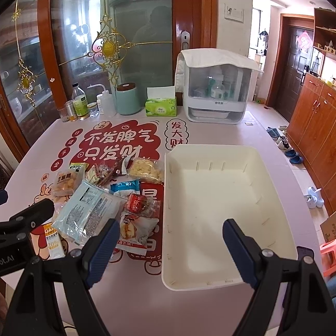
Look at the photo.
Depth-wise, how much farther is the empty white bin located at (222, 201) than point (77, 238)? 9.5cm
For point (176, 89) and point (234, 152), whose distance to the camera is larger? Point (176, 89)
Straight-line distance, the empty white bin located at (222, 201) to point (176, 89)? 52.4cm
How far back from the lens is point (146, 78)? 67.8cm
